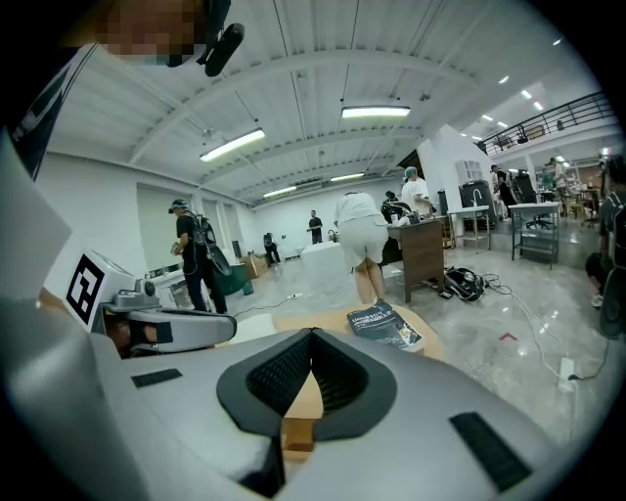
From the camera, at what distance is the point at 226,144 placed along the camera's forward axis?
5.652 feet

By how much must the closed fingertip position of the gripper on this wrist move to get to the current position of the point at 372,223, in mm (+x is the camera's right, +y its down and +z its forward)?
(432, -267, 905)

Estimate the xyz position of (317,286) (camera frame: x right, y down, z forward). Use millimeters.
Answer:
(60, 545, 2359)

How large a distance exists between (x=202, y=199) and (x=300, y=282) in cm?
326.9

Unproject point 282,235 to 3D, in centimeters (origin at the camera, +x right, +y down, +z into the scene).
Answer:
(-103.3, -57.8, 470.7)

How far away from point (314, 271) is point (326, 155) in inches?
121.54

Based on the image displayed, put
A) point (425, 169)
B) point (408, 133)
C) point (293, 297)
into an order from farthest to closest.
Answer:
point (425, 169) > point (408, 133) > point (293, 297)

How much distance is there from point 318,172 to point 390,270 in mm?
3589

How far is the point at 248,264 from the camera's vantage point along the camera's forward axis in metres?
3.789

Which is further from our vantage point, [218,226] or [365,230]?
[218,226]

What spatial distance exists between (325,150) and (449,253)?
3.589 m

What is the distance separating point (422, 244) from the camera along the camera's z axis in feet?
3.789

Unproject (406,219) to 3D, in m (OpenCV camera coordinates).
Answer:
(0.820, -0.295, 1.154)

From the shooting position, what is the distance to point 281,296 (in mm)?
2220

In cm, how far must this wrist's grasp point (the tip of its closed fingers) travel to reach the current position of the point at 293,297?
209.6

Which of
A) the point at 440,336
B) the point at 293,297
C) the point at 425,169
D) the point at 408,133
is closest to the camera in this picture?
the point at 440,336

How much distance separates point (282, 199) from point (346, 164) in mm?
2326

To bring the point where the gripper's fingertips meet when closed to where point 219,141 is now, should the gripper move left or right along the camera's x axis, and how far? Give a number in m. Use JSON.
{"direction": "left", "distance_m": 1.505}

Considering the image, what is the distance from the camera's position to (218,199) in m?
3.618

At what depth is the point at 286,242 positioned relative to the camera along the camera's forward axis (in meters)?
4.739

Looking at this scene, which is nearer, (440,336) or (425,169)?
(440,336)

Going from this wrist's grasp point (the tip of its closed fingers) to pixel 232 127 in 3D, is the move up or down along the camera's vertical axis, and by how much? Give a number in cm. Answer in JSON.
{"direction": "up", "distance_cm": 205.5}

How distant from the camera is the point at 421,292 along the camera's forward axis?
1369 mm

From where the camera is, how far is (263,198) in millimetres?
4537

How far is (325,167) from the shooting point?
4.167 m

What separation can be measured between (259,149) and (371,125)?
2420 millimetres

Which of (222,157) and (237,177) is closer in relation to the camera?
(222,157)
